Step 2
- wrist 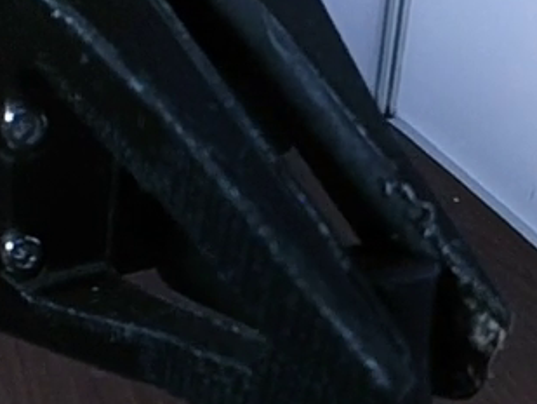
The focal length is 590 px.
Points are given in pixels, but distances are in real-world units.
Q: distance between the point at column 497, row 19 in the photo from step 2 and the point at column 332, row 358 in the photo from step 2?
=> 705 millimeters
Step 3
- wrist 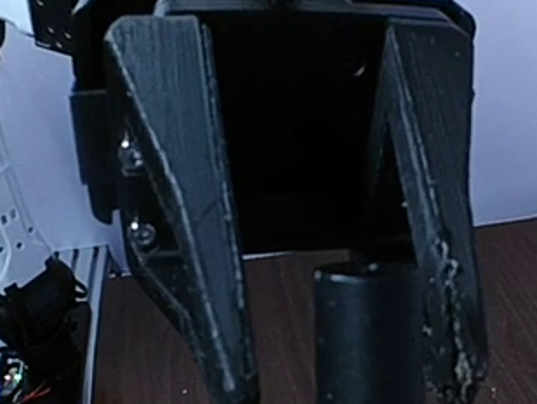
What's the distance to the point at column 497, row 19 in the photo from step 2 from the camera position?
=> 662 millimeters
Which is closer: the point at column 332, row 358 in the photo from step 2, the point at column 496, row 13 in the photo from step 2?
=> the point at column 332, row 358 in the photo from step 2
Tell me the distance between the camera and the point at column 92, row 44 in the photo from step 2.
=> 66 millimeters
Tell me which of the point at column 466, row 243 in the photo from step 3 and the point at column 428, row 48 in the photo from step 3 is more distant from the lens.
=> the point at column 428, row 48 in the photo from step 3
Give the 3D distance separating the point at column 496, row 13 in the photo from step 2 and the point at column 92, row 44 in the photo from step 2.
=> 700 millimeters
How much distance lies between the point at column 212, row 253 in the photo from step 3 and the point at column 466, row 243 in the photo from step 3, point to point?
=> 41 millimeters
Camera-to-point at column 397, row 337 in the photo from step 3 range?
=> 74 millimeters
